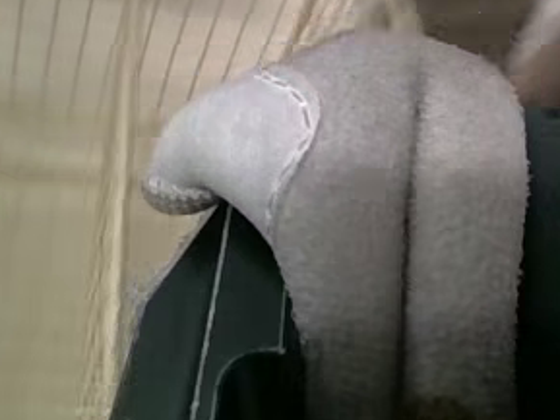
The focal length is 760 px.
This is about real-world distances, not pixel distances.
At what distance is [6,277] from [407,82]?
0.898 feet

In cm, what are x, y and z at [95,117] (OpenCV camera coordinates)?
(-8.8, -4.5, 36.8)

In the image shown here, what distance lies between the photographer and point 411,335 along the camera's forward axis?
0.062 m

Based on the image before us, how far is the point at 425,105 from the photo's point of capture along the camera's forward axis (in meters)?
0.065

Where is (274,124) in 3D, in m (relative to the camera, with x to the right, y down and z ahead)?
(-0.001, -0.008, 0.066)

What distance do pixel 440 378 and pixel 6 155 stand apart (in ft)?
1.044

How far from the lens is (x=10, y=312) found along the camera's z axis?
30.1 cm

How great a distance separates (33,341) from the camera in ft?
0.970

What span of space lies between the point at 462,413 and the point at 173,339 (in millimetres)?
24

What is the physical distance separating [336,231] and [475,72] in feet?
0.071

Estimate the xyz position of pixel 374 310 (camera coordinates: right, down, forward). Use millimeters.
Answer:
(8, 8, 61)

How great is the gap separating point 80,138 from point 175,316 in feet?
1.016

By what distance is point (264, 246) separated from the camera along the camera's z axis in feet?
0.222

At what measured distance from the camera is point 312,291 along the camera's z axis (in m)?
0.062

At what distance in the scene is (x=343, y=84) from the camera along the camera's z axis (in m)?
0.066

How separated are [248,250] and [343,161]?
0.013 meters

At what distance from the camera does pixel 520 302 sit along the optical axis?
63 mm

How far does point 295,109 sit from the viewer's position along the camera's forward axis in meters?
0.065
